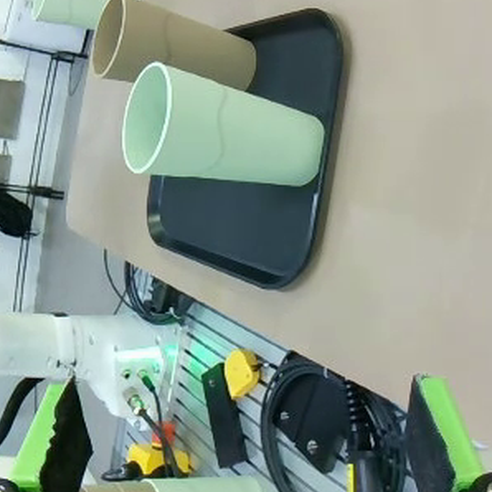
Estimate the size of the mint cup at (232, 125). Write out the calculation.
Actual span ~ 17.2 cm
Endpoints: (123, 115), (324, 134)
Apparent span = sqrt((324 - 123)**2 + (134 - 115)**2) = 202 px
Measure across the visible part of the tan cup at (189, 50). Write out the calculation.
Actual span ~ 16.7 cm
Endpoints: (96, 33), (254, 62)
Apparent span = sqrt((254 - 96)**2 + (62 - 33)**2) = 161 px
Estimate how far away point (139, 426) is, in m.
1.043
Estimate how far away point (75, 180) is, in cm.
111.5
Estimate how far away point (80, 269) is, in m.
3.627
